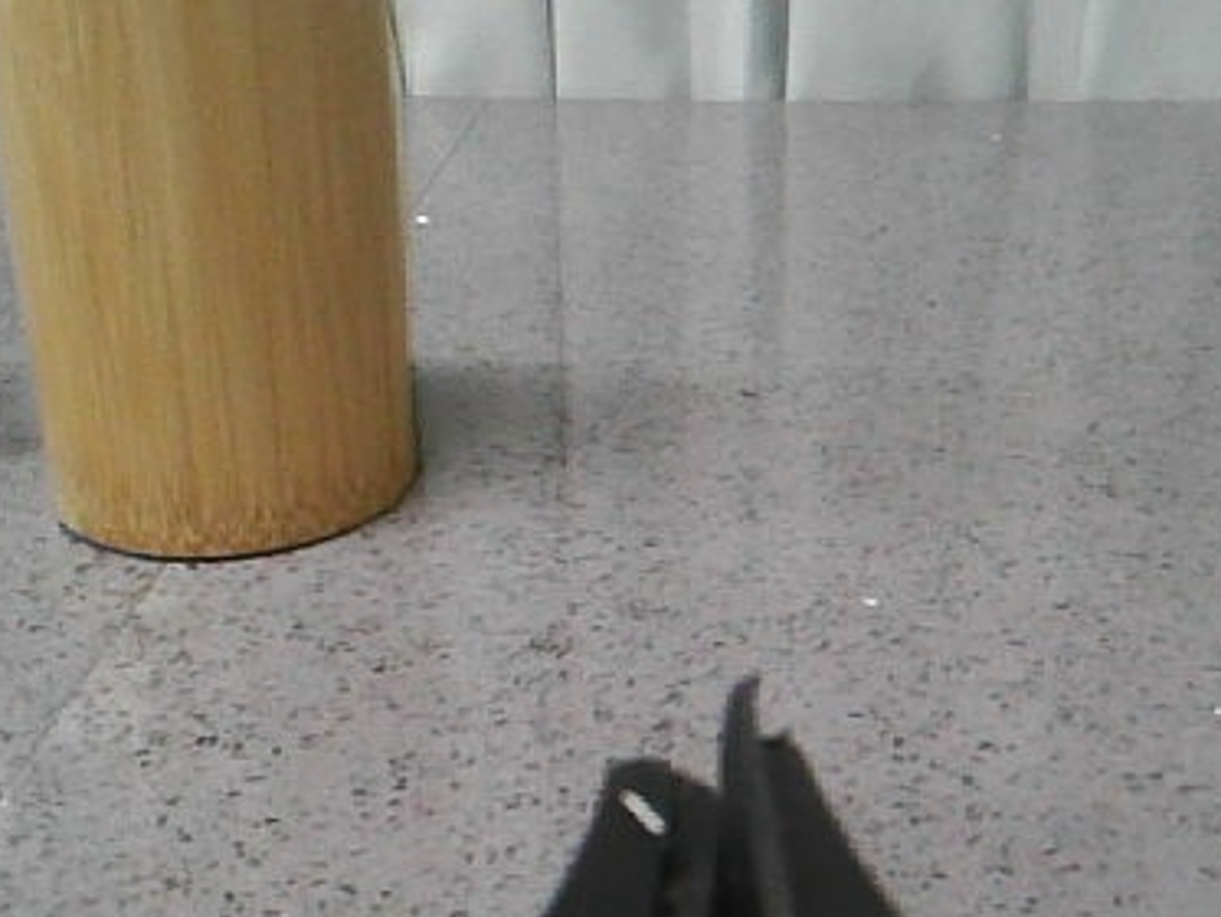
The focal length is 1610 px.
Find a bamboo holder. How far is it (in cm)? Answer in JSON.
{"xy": [184, 37], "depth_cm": 30.0}
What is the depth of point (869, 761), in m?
0.277
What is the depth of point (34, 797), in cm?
26.9
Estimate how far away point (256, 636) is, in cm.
31.5
